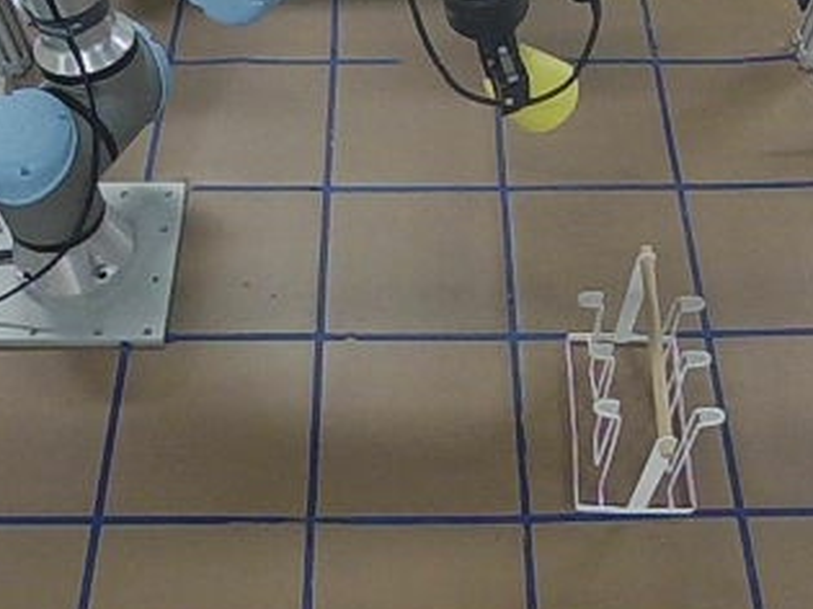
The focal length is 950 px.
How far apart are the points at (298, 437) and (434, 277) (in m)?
0.280
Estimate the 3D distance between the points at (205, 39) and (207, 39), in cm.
0.4
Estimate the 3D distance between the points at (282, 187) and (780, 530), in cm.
76.6
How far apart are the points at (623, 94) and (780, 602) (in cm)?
75.7
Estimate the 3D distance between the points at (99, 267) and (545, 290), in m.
0.557
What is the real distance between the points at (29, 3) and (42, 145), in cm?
14.5
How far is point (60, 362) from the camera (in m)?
1.165
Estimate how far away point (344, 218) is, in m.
1.274
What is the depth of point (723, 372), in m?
1.151
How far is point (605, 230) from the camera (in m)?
1.262
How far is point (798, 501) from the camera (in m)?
1.066
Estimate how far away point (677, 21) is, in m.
1.459
